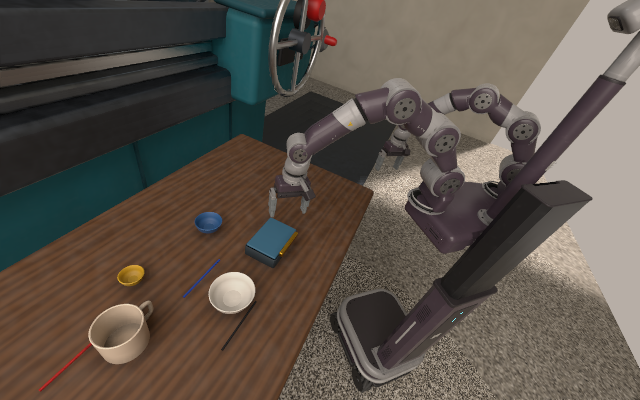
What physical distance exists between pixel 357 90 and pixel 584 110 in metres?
4.934

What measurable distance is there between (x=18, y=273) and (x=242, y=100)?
1425mm

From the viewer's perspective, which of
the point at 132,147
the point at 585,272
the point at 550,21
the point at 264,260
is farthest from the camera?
the point at 550,21

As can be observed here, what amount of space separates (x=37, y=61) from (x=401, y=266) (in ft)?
7.580

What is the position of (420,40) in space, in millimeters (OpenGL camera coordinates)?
(1621, 2572, -4417)

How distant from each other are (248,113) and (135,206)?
147.5cm

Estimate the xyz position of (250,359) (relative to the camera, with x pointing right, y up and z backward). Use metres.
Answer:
(-0.197, -0.452, -0.777)

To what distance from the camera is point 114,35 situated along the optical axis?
3.607 ft

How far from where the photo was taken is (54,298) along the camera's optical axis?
2.574 feet

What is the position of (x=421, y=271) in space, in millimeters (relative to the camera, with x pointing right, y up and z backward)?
(829, -584, -2237)

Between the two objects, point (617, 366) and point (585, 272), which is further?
point (585, 272)

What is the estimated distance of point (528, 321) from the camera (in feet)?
6.867

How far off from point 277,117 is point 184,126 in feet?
6.985

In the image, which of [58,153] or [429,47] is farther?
[429,47]

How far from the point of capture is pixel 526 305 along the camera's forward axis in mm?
2209

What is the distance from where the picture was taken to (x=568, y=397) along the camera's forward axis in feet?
5.633

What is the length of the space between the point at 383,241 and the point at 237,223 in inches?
61.88

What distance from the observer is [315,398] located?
4.664ft

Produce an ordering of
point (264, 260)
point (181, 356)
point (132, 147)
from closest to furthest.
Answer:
point (181, 356) < point (264, 260) < point (132, 147)

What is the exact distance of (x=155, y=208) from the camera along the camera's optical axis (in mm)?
1108

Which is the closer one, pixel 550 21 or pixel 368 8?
pixel 550 21

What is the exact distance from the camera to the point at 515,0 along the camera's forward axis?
3757 millimetres

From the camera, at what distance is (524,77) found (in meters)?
4.156
